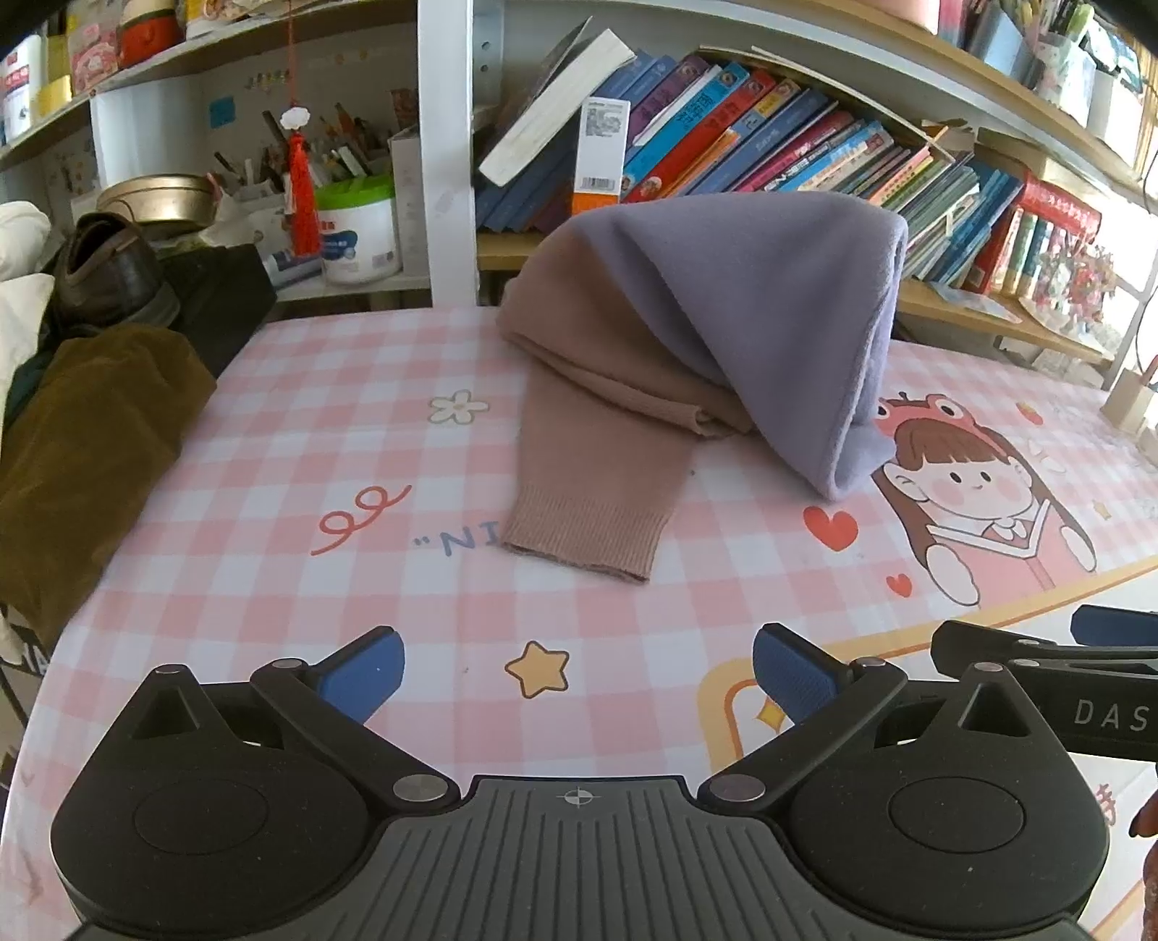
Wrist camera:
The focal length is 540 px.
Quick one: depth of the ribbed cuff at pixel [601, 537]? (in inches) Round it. 10 in or so.
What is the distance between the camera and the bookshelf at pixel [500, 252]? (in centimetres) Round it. Close to 44 cm.
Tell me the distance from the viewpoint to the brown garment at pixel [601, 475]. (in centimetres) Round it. About 28 cm.
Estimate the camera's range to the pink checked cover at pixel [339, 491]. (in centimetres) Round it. It's roughly 27 cm from the lens.
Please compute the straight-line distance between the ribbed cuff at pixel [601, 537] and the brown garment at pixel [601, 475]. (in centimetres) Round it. I get 4 cm.
